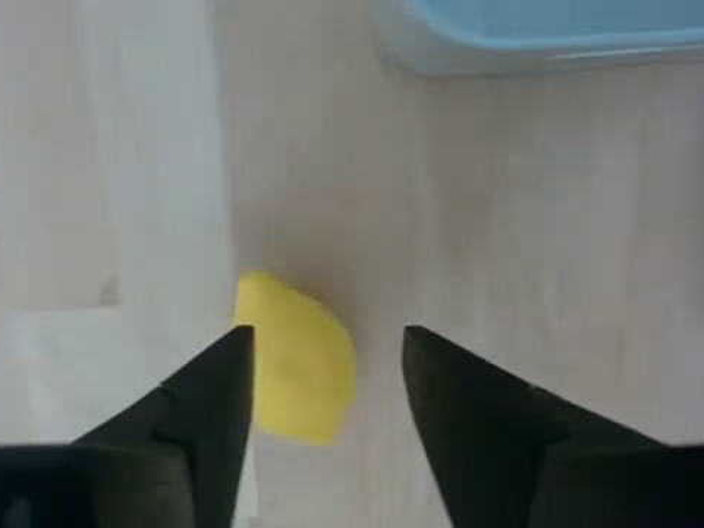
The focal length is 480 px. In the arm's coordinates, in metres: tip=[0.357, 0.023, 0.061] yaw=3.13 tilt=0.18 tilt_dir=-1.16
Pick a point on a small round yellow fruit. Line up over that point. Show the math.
Small round yellow fruit: at (294, 360)
Where the gripper would land: (332, 288)
Error right in the image ≈ -0.014 m
Error up in the image ≈ -0.021 m
Image right, in the arm's axes = (cos(yaw), sin(yaw)) = (cos(3.13), sin(3.13)) = (-1.000, 0.012)
Image up, in the arm's axes = (-sin(yaw), cos(yaw)) = (-0.012, -1.000)
Move = error right × image right + error up × image up = -0.014 × (-1.000, 0.012) + (-0.021) × (-0.012, -1.000) = (0.014, 0.021) m
New position = tip + move = (0.357, 0.023) + (0.014, 0.021) = (0.371, 0.044) m
Length of the move = √(0.014² + 0.021²) = 0.025 m
Lined up to begin with (within 0.02 m)? 0.025 ≥ 0.02, so no
